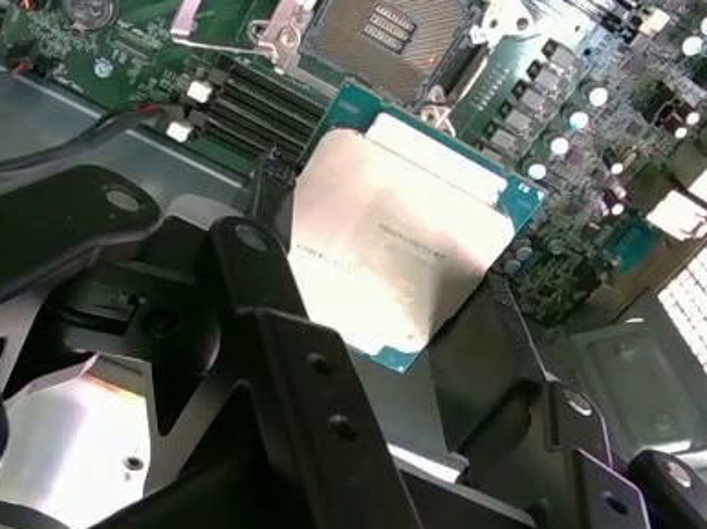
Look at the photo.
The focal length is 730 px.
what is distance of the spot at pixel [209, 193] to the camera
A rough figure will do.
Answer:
It's about 32 centimeters away.
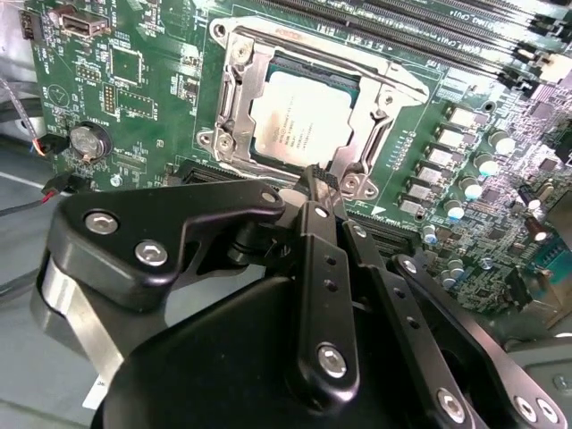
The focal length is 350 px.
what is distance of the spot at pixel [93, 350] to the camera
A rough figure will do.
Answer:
It's about 7 centimeters away.
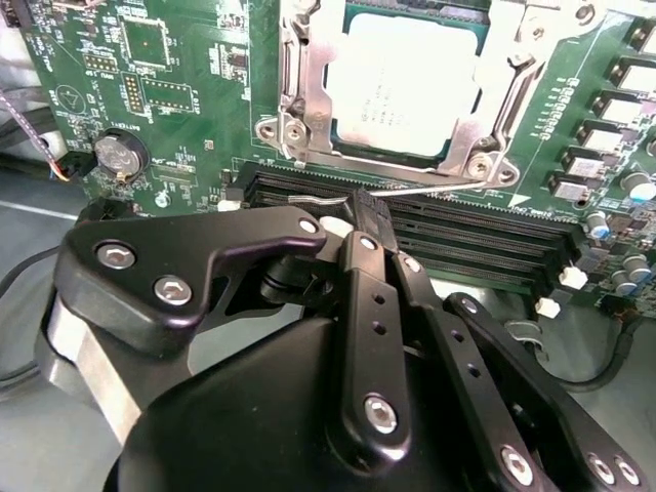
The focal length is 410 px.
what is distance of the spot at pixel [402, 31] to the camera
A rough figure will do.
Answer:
It's about 12 centimeters away.
